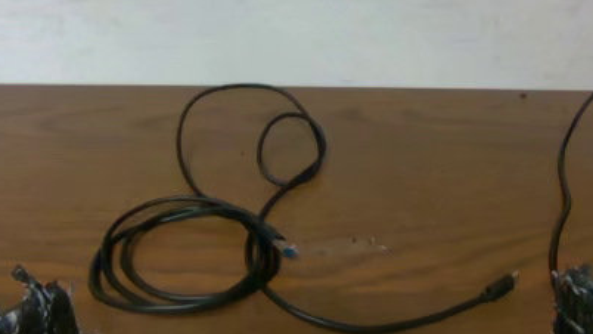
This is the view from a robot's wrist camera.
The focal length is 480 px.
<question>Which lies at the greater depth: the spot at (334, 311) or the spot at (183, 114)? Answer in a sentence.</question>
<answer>The spot at (183, 114) is further away.</answer>
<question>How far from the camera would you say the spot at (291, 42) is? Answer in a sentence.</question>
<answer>I'd say 57.7 cm.</answer>
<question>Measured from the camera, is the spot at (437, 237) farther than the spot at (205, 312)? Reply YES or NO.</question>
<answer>YES</answer>
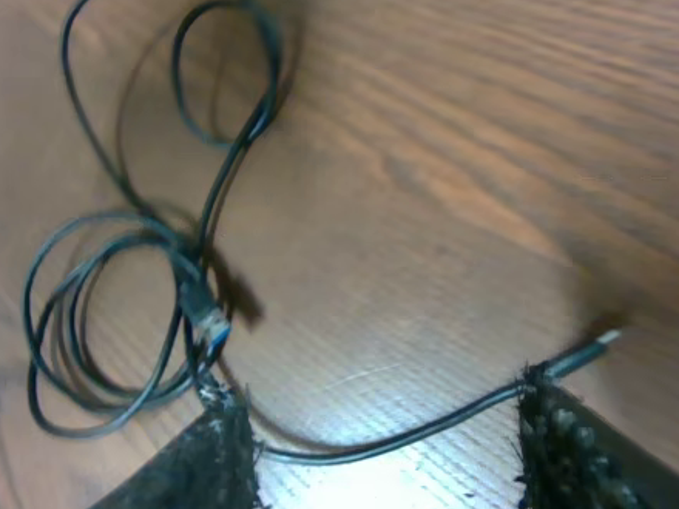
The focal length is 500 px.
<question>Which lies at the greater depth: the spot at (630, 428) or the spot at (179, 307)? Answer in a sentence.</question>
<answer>The spot at (179, 307) is further away.</answer>
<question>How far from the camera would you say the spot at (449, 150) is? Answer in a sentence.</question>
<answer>I'd say 22.4 cm.</answer>
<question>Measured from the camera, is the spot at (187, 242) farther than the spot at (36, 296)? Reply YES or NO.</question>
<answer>NO</answer>
